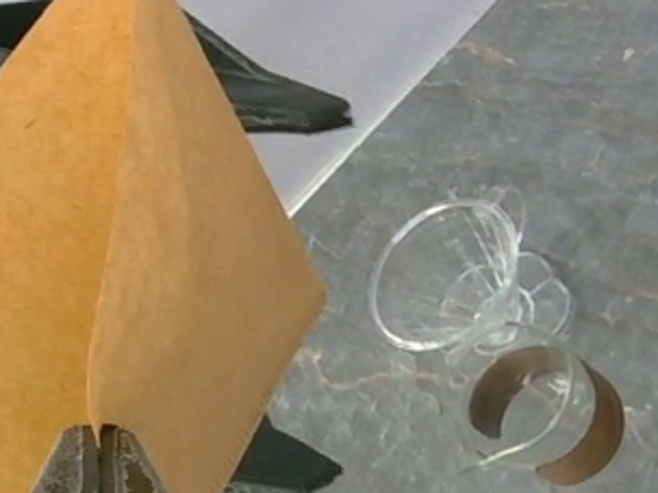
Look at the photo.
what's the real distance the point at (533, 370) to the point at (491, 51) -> about 36.1 cm
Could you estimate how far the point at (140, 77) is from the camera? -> about 13.7 cm
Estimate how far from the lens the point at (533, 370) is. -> about 53.8 cm
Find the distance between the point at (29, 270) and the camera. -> about 13.6 cm
